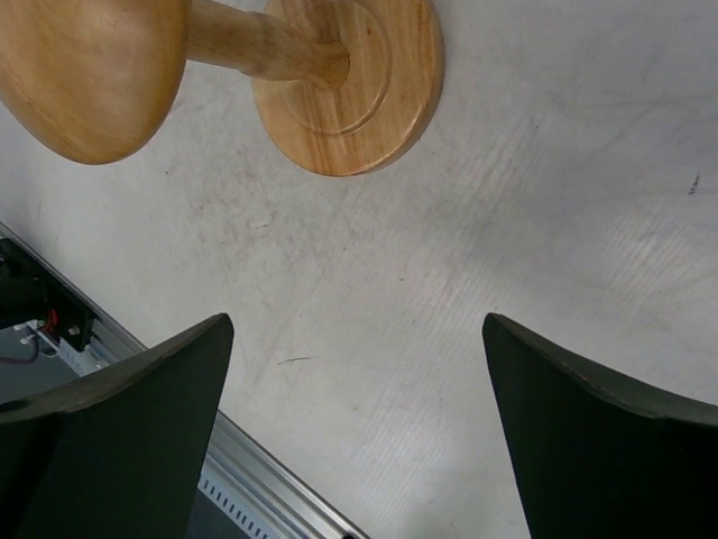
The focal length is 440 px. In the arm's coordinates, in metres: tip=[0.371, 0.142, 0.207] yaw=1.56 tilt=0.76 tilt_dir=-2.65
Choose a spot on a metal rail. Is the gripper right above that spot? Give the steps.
Metal rail: pixel (257, 473)
Where the gripper would land: (470, 242)
Gap right in the image ≈ -0.225 m
Gap up in the image ≈ -0.280 m
Image right, in the arm's axes = (cos(yaw), sin(yaw)) = (cos(1.56), sin(1.56)) = (0.011, 1.000)
Image up, in the arm's axes = (-sin(yaw), cos(yaw)) = (-1.000, 0.011)
Move = gap right × image right + gap up × image up = -0.225 × (0.011, 1.000) + (-0.280) × (-1.000, 0.011) = (0.278, -0.228) m
New position = tip + move = (0.371, 0.142) + (0.278, -0.228) = (0.649, -0.086) m
Distance to move = √(0.278² + (-0.228)²) = 0.360 m
Lined up (within 0.02 m)? 0.360 ≥ 0.02, so no
